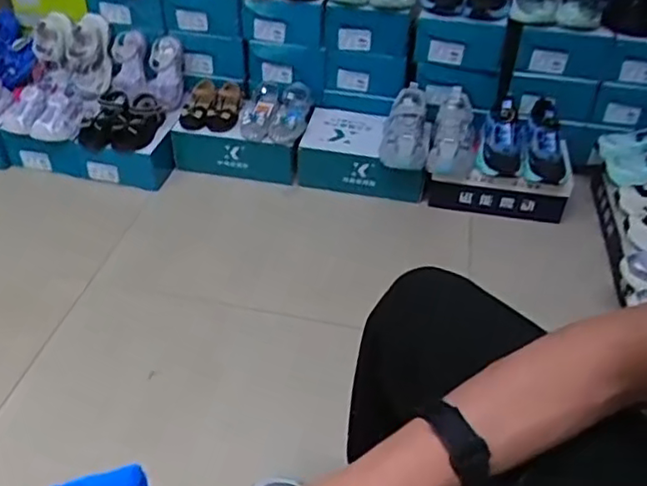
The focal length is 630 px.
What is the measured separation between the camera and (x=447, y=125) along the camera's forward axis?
146.5 centimetres

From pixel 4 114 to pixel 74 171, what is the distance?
0.737 feet

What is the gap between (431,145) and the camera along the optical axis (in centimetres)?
148.8

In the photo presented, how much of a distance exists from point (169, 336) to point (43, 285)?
0.30 metres

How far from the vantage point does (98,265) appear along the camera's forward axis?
1.37 meters

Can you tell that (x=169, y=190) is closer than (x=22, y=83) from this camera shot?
Yes

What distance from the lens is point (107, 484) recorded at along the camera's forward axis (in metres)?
0.40

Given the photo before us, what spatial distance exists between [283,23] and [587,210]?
88.5 centimetres

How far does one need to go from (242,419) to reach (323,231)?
0.51 meters

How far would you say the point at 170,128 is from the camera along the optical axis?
1646 mm

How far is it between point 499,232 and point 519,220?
0.06 meters

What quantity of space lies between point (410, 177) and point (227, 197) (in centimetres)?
47.8

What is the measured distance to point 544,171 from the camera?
142.0cm

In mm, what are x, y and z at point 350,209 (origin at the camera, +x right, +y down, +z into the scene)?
(70, -87, 1615)

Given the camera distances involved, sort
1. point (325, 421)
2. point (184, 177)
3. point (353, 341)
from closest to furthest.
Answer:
point (353, 341) → point (325, 421) → point (184, 177)

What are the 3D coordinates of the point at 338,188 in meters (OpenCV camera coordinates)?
(0.040, -0.141, 1.614)

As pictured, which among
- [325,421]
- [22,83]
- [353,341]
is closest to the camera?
[353,341]

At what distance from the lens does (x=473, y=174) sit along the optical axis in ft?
4.76

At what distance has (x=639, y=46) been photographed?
4.704 feet

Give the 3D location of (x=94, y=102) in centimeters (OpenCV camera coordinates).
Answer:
(-62.5, -38.3, 170.6)

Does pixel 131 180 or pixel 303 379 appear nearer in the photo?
pixel 303 379

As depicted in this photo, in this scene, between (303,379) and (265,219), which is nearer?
(303,379)

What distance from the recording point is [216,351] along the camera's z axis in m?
1.39
